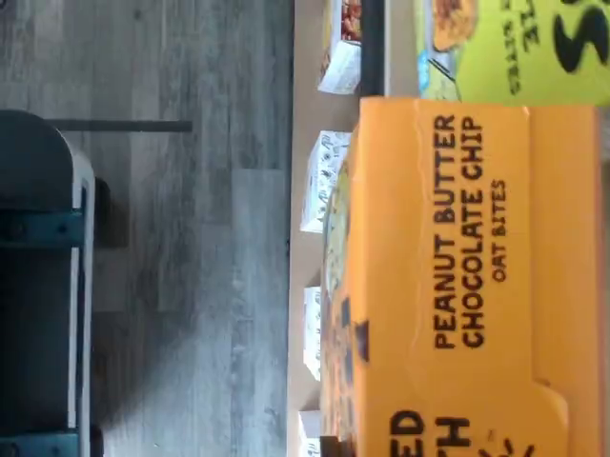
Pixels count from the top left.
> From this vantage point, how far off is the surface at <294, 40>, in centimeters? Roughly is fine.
96 centimeters.
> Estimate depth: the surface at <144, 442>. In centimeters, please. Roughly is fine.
Somewhere near 95 centimeters.
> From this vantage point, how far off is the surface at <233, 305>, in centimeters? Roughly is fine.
The camera is 99 centimeters from the surface at <233, 305>.
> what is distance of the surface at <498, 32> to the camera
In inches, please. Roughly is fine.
Somewhere near 8 inches.
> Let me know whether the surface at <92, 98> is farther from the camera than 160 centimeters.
no
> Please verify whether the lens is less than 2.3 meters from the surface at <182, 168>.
yes
